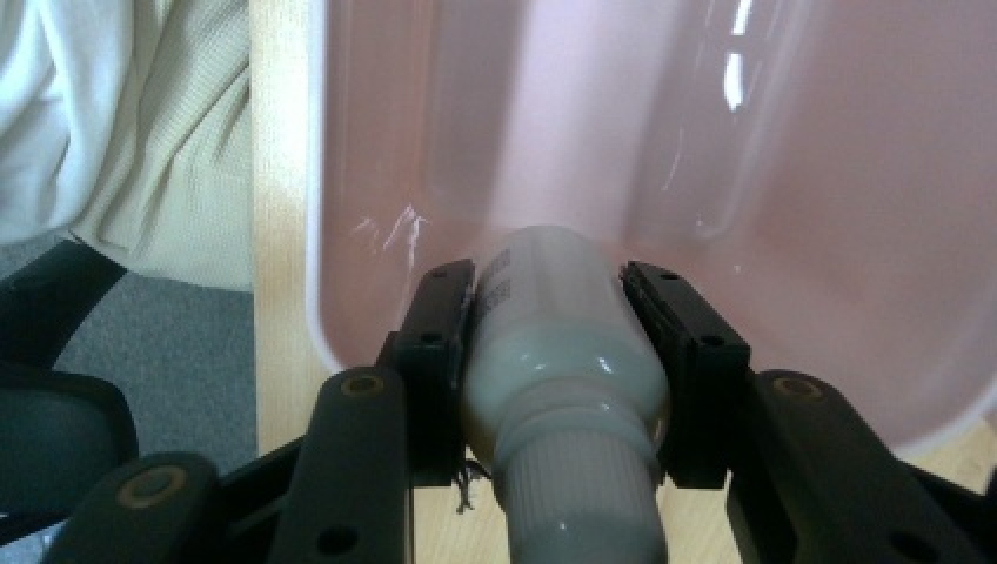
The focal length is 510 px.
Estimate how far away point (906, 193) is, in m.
0.15
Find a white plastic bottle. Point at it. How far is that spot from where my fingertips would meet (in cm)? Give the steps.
Where the fingertips would meet: at (538, 311), depth ≈ 11.2 cm
White plastic bottle: at (565, 384), depth ≈ 6.9 cm
Ahead = object depth − fingertip depth = 6.9 − 11.2 = -4.3 cm
Right of the fingertips ≈ 0.0 cm
Down from the fingertips ≈ 0.7 cm
Distance = √(ahead² + right² + down²) = √((-4.3)² + 0.0² + 0.7²) = 4.4 cm
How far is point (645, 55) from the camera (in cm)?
19.7
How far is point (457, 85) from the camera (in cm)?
20.1
